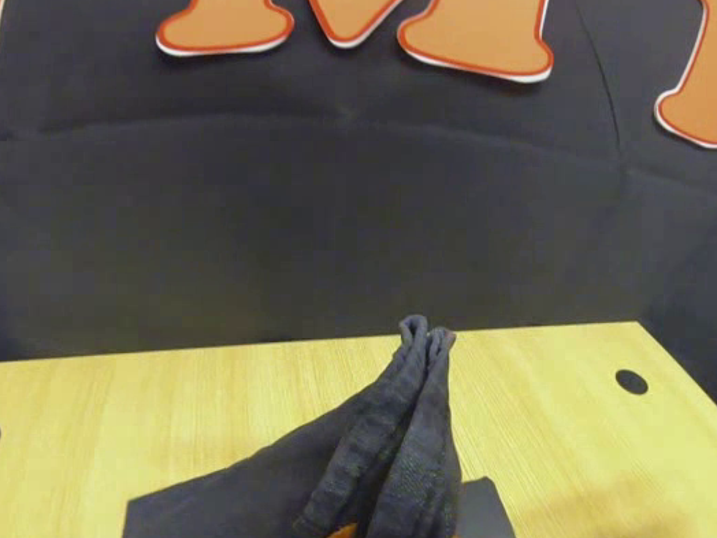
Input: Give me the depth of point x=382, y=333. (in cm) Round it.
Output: 64 centimetres
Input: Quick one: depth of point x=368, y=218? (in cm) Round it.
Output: 53 centimetres
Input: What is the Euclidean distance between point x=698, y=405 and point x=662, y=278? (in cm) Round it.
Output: 24 centimetres
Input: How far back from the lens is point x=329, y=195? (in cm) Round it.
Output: 50 centimetres
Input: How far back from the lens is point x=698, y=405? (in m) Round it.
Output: 0.49 metres
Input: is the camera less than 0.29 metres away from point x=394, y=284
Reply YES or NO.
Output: NO
